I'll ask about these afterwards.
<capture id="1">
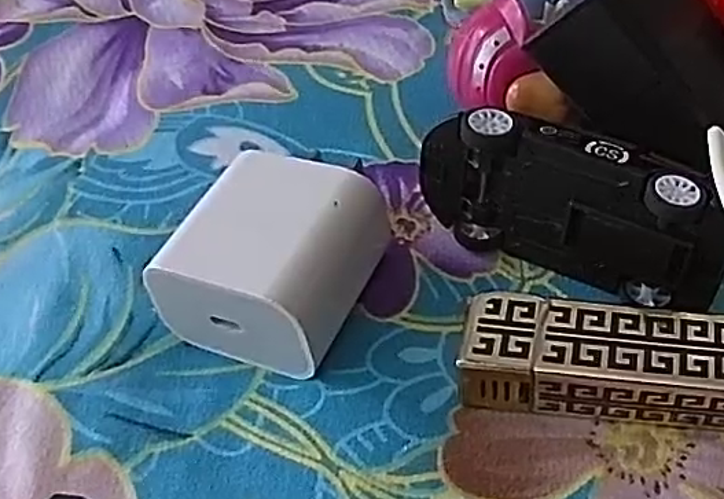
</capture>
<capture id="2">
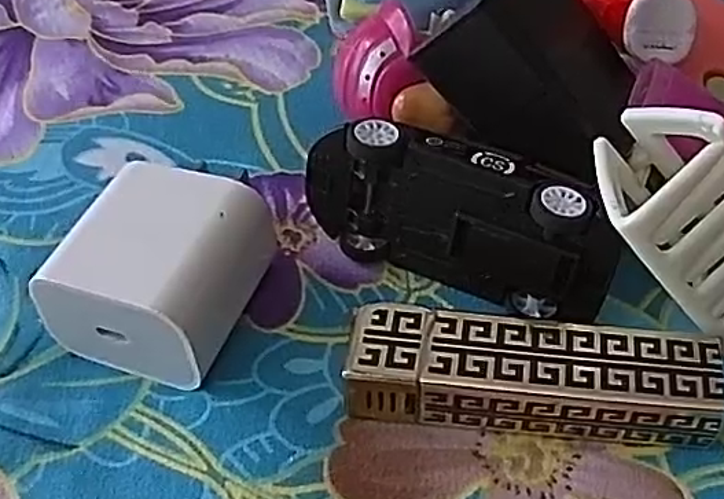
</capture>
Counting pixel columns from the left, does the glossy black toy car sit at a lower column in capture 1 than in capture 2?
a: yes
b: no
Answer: b: no
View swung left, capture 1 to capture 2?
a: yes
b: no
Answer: b: no
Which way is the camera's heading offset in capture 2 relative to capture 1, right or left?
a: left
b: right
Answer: b: right
